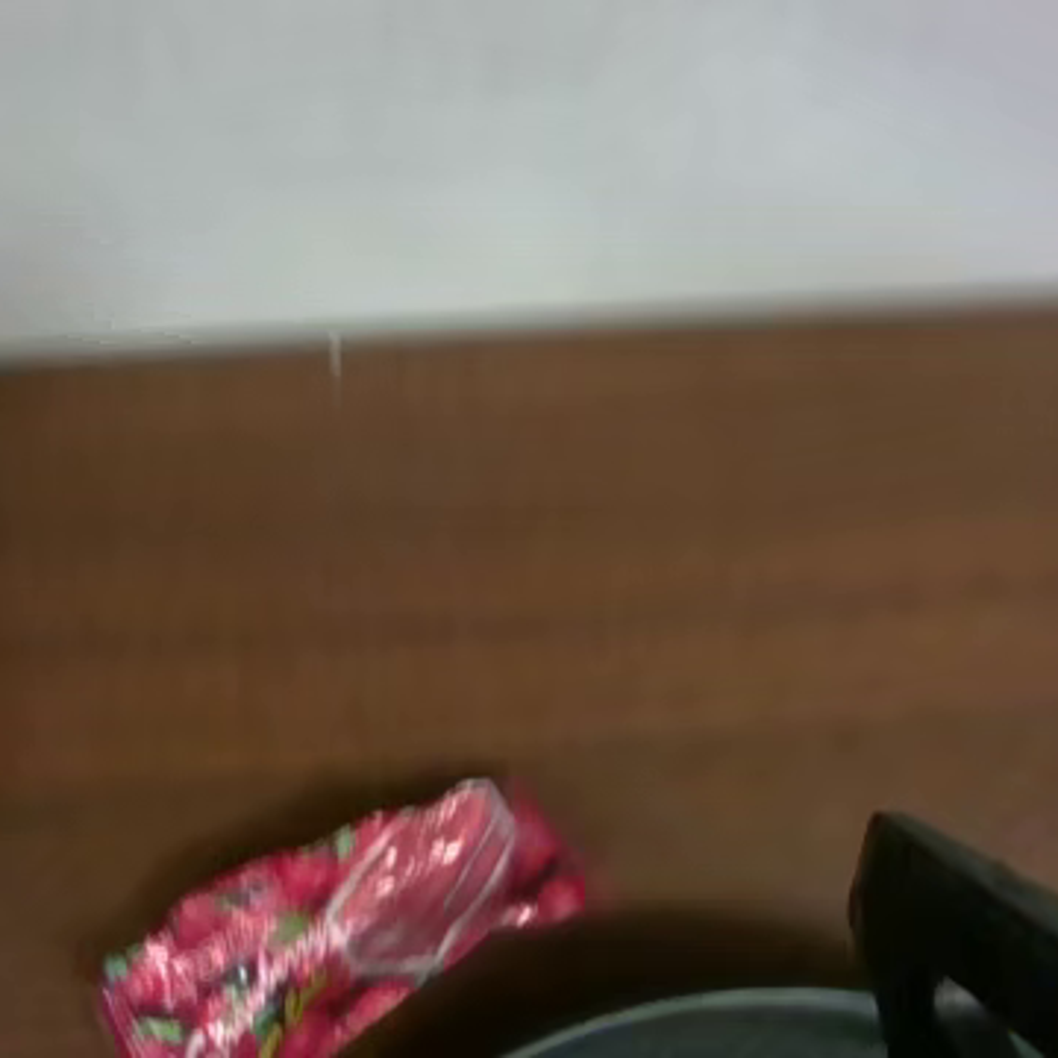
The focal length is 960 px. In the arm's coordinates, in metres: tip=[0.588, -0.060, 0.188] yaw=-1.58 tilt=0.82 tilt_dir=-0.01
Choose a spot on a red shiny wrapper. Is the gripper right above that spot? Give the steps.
Red shiny wrapper: at (295, 950)
Spot straight below the gripper: (387, 888)
Error right in the image ~ -0.027 m
Error up in the image ~ -0.017 m
Image right, in the arm's axes = (cos(yaw), sin(yaw)) = (cos(-1.58), sin(-1.58)) = (-0.009, -1.000)
Image up, in the arm's axes = (-sin(yaw), cos(yaw)) = (1.000, -0.009)
Move = error right * image right + error up * image up = -0.027 * (-0.009, -1.000) + (-0.017) * (1.000, -0.009) = (-0.017, 0.027) m
Target = tip + move = (0.588, -0.060) + (-0.017, 0.027) = (0.571, -0.033) m
Length of the move = sqrt((-0.017)**2 + 0.027**2) = 0.032 m
Lined up (within 0.02 m)? 0.032 >= 0.02, so no
